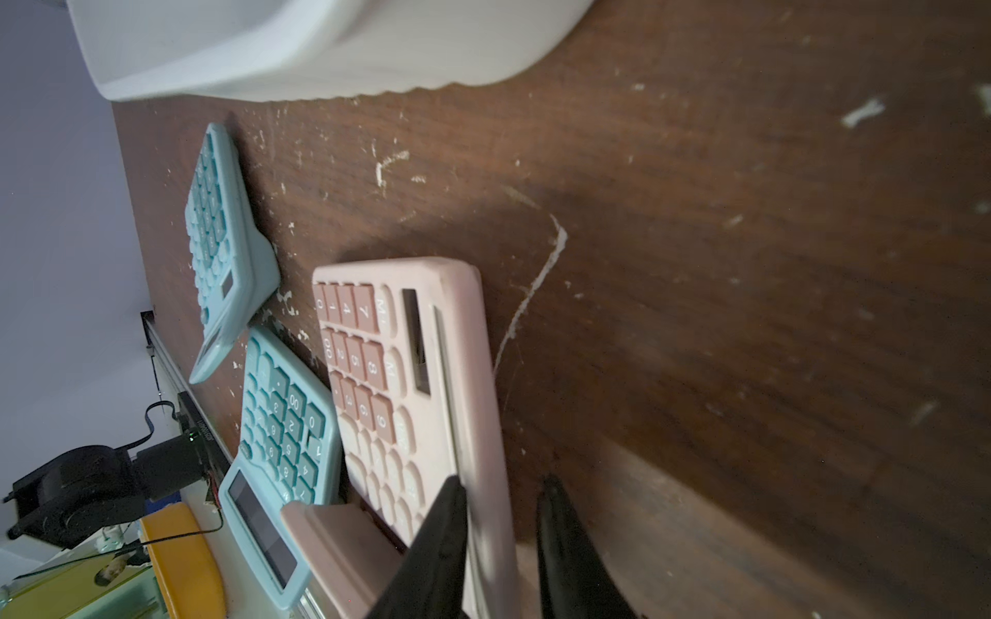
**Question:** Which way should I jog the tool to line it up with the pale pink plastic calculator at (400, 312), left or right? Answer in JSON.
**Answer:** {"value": "left"}

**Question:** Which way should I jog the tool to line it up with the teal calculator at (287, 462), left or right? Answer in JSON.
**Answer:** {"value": "left"}

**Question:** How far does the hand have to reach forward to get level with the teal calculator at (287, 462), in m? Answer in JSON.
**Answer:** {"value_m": 0.096}

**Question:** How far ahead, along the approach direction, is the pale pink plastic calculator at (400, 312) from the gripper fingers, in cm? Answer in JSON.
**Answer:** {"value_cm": 4.5}

